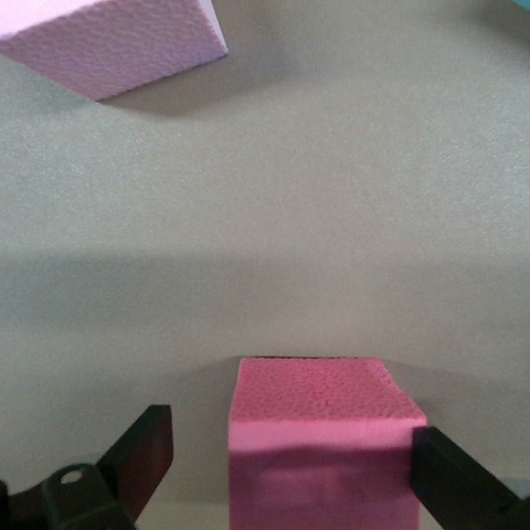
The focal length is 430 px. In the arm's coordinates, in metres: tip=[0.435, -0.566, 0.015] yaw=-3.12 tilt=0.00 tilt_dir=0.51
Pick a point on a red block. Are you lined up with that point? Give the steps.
Red block: at (321, 410)
Going straight down, the gripper lands at: (297, 431)
Gap right in the picture ~ 0.010 m
Gap up in the picture ~ 0.022 m
Picture right, in the arm's axes = (cos(yaw), sin(yaw)) = (cos(-3.12), sin(-3.12)) = (-1.000, -0.022)
Picture up, in the arm's axes = (-sin(yaw), cos(yaw)) = (0.022, -1.000)
Move = gap right * picture right + gap up * picture up = 0.010 * (-1.000, -0.022) + 0.022 * (0.022, -1.000) = (-0.010, -0.022) m
Goal = tip + move = (0.435, -0.566) + (-0.010, -0.022) = (0.425, -0.588) m
Distance to move = sqrt((-0.010)**2 + (-0.022)**2) = 0.024 m
Lined up (within 0.02 m)? 0.024 >= 0.02, so no
